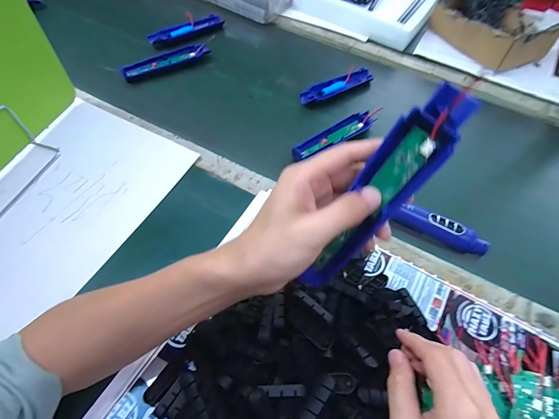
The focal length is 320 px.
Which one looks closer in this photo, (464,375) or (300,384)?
(464,375)

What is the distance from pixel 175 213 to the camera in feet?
1.444

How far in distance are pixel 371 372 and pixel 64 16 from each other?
87.0 centimetres

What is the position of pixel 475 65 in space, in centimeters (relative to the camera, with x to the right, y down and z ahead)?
(42.3, -31.1, 68.1)

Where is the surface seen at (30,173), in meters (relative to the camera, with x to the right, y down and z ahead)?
(-0.359, -0.052, 0.455)

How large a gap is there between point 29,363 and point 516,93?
86.1 cm

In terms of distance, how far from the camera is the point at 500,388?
31.9 cm

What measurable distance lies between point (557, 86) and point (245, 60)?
65.2 cm

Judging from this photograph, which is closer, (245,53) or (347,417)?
(347,417)

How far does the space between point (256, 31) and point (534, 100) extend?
23.71 inches

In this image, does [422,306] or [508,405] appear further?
[422,306]

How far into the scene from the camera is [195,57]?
0.631 metres

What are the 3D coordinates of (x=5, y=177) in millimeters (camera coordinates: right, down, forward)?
(-393, -46, 453)

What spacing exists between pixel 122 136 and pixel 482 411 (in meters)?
0.550

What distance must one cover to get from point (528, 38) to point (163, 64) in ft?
2.356

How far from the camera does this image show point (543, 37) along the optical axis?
0.652 meters

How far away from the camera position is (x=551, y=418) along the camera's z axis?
0.935 feet

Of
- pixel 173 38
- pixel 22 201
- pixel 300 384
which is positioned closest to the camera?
pixel 300 384

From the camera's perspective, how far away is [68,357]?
0.253 meters

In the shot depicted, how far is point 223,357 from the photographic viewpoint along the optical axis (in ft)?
1.008

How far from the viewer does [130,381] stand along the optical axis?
32.4 centimetres

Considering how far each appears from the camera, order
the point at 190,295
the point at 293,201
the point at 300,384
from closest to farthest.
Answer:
the point at 293,201, the point at 190,295, the point at 300,384

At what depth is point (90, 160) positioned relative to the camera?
47.7 centimetres
